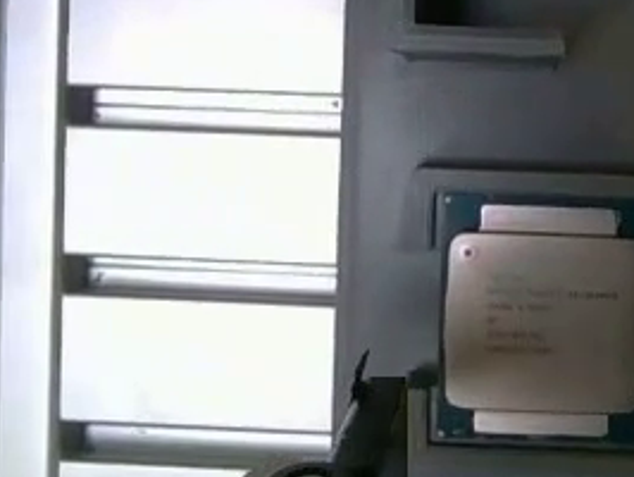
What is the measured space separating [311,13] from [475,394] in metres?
0.093

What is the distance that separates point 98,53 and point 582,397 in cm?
13.4

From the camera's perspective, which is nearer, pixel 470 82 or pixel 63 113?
pixel 470 82

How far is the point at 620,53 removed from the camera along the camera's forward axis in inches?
7.75

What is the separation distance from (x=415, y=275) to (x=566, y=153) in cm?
4.3

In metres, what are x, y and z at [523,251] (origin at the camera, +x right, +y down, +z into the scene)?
(0.043, 0.003, 0.194)

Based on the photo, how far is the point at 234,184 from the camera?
22.6 centimetres

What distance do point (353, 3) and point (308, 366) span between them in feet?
0.279

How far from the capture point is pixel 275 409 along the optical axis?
0.765 ft

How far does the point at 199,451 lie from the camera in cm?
23.9

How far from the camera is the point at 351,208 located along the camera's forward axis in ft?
0.701

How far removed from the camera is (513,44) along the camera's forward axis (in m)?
0.166

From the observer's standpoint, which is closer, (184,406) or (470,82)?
(470,82)

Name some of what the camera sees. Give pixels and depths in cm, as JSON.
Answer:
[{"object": "cpu", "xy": [547, 320], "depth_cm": 19.5}]

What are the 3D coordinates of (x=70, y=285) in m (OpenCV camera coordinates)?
(-0.057, 0.010, 0.240)

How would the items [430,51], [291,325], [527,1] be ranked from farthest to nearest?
[291,325] → [527,1] → [430,51]

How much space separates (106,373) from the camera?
9.45 inches

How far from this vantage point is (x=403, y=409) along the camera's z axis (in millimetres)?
145
